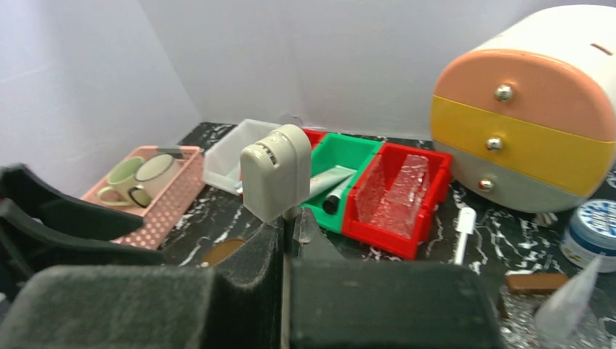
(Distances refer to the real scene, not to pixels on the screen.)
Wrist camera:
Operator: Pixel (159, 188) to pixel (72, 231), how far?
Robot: About 361 mm.
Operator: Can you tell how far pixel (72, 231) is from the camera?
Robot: About 300 mm.
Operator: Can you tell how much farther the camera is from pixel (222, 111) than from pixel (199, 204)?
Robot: About 247 mm.
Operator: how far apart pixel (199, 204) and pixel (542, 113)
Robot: About 623 mm.
